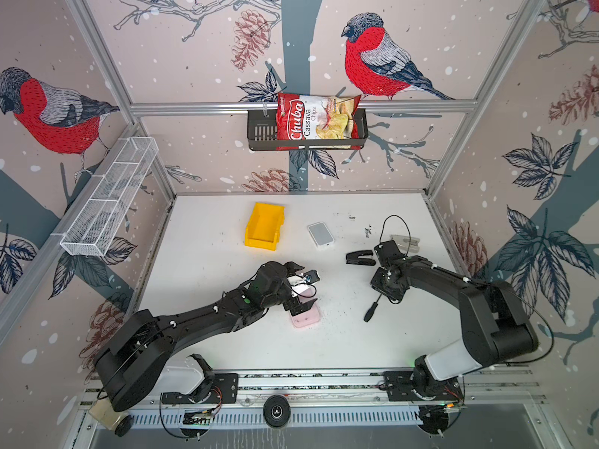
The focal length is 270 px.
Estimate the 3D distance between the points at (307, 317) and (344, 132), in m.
0.603
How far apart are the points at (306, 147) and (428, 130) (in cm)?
50.7
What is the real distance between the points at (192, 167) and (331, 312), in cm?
81.7
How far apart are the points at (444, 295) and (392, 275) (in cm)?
15.8
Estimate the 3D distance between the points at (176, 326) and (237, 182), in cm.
84.3
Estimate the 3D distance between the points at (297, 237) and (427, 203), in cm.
62.6
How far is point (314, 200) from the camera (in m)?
1.254
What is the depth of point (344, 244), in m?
1.064
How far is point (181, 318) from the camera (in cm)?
49.9
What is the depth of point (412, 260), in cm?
68.8
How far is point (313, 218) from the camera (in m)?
1.142
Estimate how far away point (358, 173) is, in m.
1.211
